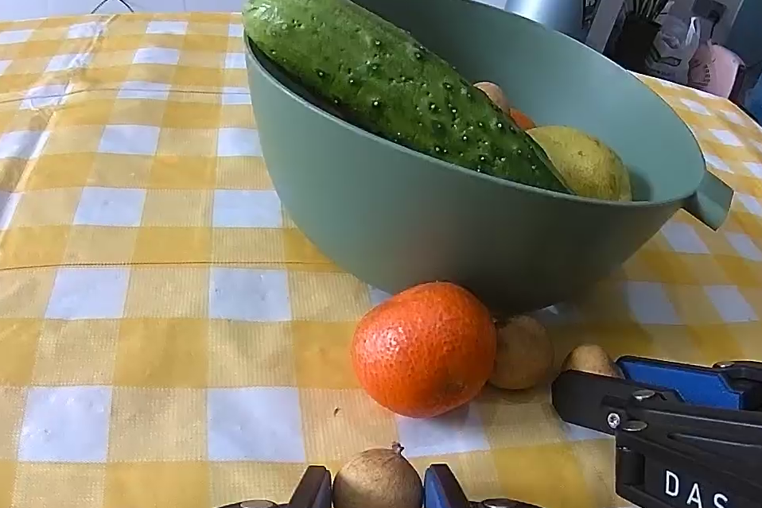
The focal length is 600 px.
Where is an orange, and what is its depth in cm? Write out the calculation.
Pixel: (422, 350)
Endpoints: (361, 383), (491, 318)
Size in pixels = √((491 − 361)² + (383 − 318)²) = 145 px
Actual size ≈ 4.5 cm
Depth = focal length × actual size ÷ size in pixels = 600 × 4.5 ÷ 145 = 18.6 cm
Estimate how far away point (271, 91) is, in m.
0.173
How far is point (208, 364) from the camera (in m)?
0.195
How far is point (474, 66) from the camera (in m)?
0.303
